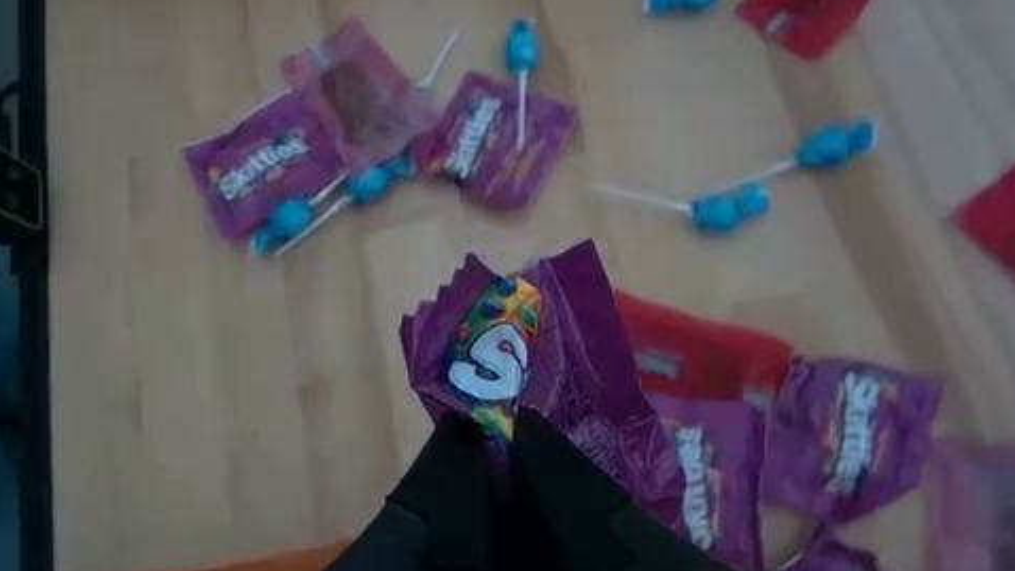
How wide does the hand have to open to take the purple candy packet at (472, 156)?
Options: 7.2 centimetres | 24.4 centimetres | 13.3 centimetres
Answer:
7.2 centimetres
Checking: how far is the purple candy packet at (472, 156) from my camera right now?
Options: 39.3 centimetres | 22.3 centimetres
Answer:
39.3 centimetres
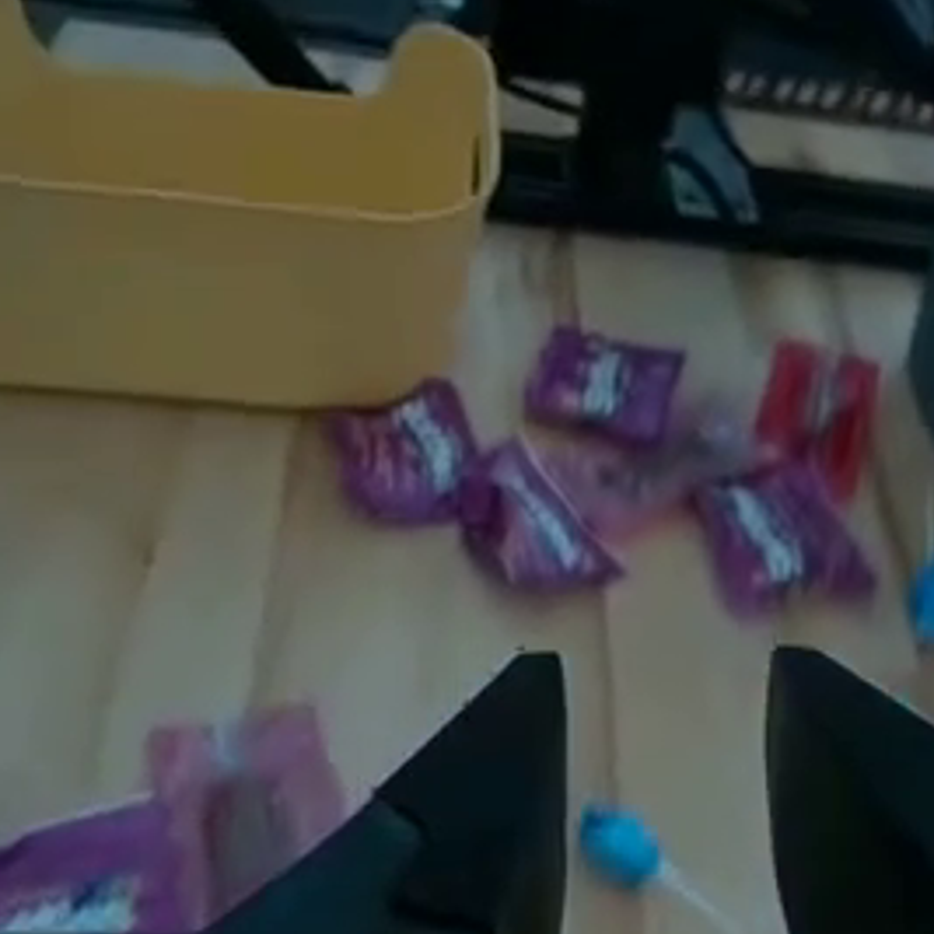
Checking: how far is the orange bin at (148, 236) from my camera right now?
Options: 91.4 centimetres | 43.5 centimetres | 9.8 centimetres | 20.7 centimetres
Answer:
43.5 centimetres
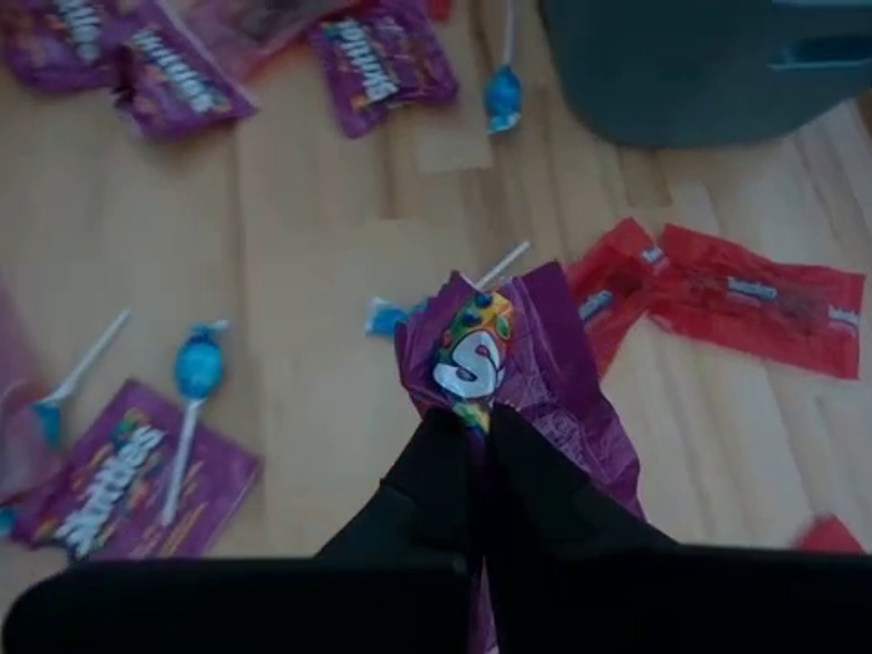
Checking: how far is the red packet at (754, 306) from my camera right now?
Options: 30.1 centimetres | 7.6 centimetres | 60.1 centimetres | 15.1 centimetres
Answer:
30.1 centimetres
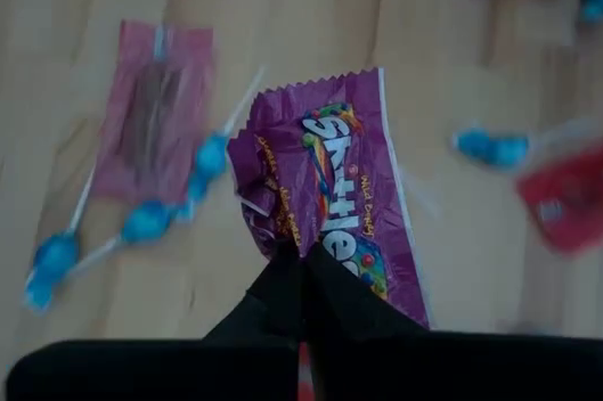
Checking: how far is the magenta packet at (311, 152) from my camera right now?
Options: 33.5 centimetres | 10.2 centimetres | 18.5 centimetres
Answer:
10.2 centimetres
